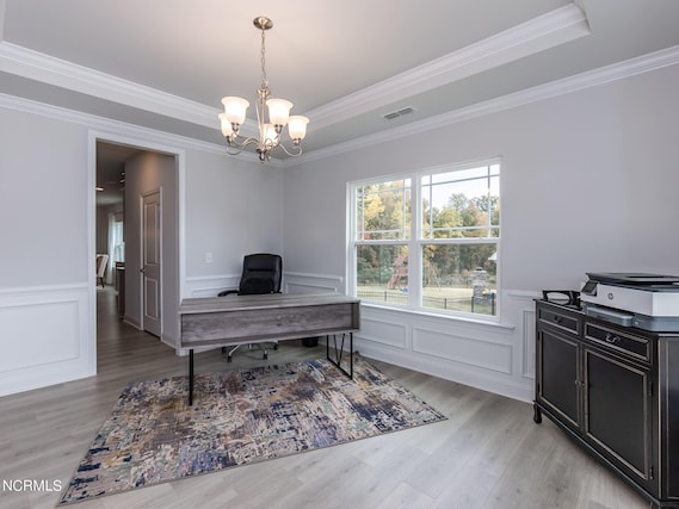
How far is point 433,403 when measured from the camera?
2792mm

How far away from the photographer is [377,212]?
13.1 feet

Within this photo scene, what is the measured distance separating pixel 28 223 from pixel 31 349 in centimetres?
112

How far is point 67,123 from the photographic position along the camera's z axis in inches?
124

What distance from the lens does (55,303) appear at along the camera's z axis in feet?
10.3

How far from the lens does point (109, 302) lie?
7670 mm

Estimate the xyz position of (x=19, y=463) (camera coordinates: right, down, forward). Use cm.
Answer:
(-186, 122, 198)

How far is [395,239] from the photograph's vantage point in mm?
3834

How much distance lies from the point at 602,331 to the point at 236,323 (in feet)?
8.04

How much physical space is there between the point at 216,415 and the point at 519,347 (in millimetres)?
2472

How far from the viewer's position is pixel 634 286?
1742mm

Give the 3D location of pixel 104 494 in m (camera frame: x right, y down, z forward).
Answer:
(-1.19, 1.21, 1.73)

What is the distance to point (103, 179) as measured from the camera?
7181 mm

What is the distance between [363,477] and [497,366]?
1.66 metres

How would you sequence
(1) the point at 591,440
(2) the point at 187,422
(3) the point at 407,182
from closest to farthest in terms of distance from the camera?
1. (1) the point at 591,440
2. (2) the point at 187,422
3. (3) the point at 407,182

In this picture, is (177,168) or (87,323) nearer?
(87,323)

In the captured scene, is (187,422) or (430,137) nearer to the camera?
(187,422)

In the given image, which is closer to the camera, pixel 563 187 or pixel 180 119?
pixel 563 187

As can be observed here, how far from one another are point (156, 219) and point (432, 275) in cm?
366

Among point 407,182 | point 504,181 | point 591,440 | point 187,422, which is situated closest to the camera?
point 591,440

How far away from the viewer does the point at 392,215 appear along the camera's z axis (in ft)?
12.7

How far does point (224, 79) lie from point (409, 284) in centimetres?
260

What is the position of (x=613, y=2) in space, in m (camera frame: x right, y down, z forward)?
(1.43, -1.31, 1.80)
